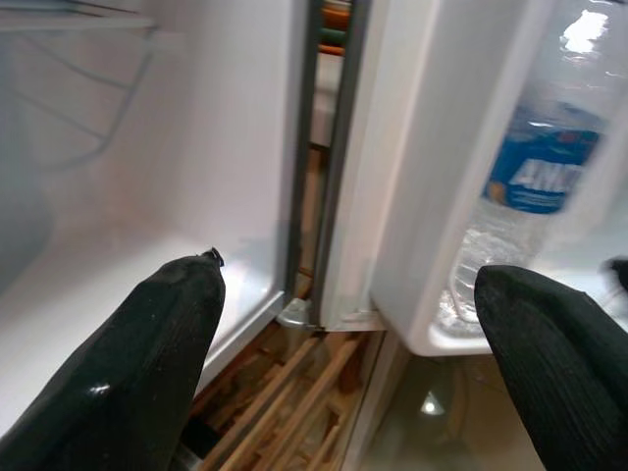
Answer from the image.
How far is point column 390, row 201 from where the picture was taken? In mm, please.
approx. 248 millimetres

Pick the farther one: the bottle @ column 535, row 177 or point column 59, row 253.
point column 59, row 253

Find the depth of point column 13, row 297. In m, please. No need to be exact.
approx. 0.29 metres

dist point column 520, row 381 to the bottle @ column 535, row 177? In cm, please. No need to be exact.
approx. 18 centimetres

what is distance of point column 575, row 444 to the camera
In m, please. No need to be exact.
approx. 0.06 metres

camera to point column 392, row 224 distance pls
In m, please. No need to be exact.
approx. 0.25 metres

